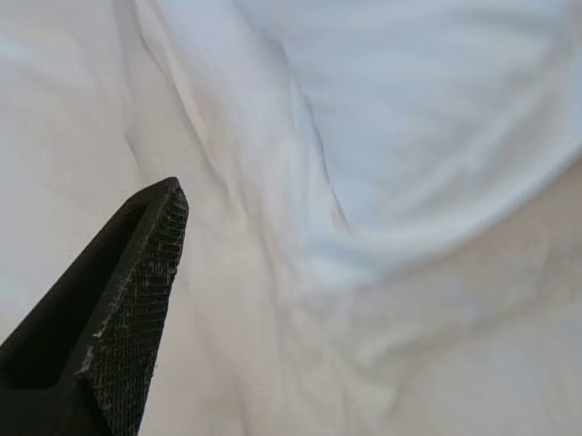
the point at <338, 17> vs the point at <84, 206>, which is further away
The point at <338, 17>
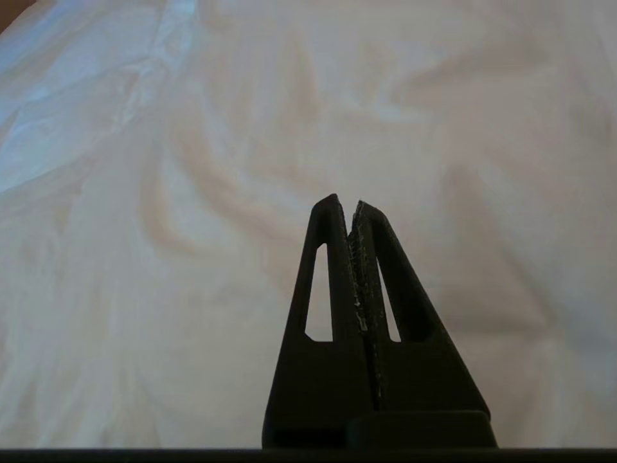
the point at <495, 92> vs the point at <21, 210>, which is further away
The point at <21, 210>
